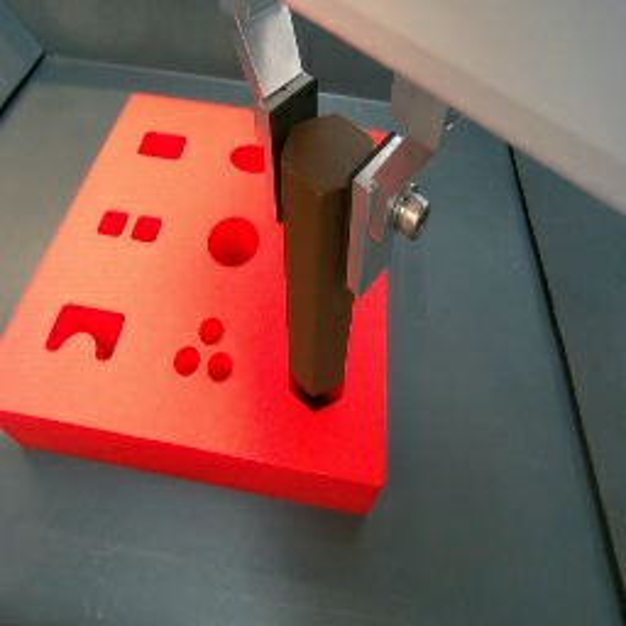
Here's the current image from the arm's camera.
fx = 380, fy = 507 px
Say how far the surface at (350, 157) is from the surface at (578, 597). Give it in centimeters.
24.3cm.

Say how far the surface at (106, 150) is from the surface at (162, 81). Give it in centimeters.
16.8cm.

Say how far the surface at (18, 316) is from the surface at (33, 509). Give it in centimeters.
8.9cm.

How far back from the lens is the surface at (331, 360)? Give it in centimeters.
19.0cm.

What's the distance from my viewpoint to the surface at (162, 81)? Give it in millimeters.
435mm.

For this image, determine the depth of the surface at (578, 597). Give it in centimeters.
22.7cm.

